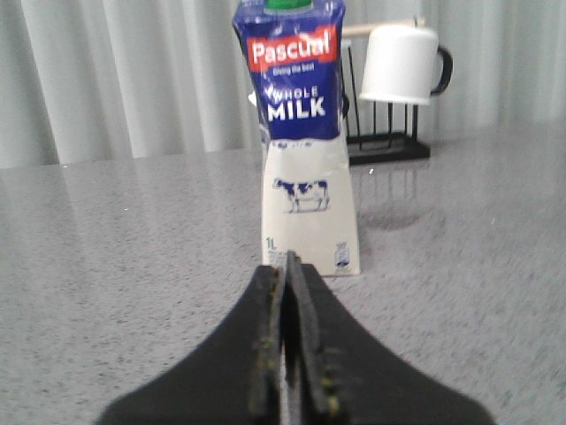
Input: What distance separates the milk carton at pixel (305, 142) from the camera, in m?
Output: 0.282 m.
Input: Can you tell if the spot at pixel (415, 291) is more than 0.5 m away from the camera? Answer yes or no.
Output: No.
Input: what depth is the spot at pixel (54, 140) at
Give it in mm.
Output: 770 mm.
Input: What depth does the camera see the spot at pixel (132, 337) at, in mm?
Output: 280 mm.
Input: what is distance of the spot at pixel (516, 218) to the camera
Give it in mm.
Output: 400 mm.
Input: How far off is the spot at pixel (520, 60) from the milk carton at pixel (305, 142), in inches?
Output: 26.2 in.
